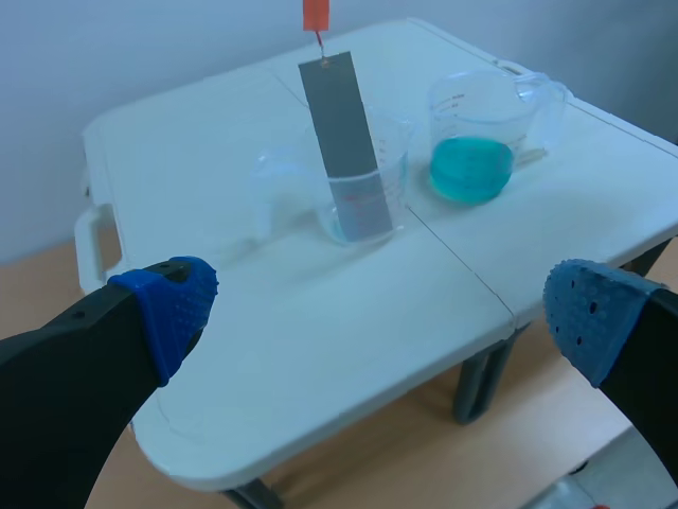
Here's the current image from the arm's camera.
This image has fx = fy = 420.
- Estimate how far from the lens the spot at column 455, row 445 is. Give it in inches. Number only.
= 18.2
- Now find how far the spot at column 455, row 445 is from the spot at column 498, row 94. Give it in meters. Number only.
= 0.372
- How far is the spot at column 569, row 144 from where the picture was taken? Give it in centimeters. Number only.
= 43.5
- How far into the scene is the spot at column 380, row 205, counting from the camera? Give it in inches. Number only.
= 14.1
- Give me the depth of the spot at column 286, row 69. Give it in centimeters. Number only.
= 58.9
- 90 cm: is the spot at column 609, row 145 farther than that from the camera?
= no
